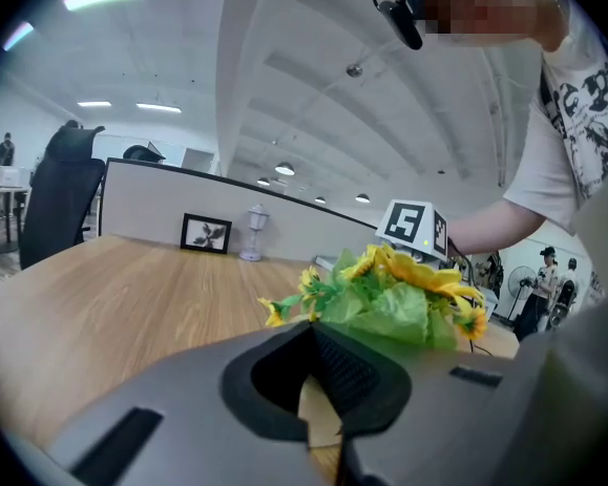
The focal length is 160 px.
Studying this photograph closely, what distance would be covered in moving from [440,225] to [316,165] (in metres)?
5.66

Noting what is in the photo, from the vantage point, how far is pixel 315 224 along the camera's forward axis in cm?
67.4

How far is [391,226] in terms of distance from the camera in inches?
8.04

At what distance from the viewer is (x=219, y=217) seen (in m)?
0.49

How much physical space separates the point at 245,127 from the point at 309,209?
4740 mm

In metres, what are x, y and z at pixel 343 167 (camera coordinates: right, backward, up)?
(1.361, -5.040, 2.608)

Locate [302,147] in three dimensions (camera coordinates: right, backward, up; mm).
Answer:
(-43, -4402, 2922)

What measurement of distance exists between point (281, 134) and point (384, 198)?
398.1 centimetres

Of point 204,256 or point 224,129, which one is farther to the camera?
point 224,129

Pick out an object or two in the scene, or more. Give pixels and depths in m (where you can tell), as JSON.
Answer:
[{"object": "green leaves", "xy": [392, 313]}, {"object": "white lamp-like ornament", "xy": [257, 222], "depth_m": 0.492}]

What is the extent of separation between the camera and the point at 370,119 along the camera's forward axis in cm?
270.9

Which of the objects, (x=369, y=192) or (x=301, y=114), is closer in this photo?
(x=301, y=114)

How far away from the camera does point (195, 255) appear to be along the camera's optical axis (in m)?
0.41

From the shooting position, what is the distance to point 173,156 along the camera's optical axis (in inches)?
125.85

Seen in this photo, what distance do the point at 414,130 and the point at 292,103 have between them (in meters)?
2.69

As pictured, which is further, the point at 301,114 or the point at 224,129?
the point at 301,114

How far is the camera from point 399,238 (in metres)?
0.19

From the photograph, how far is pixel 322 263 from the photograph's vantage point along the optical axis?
666mm
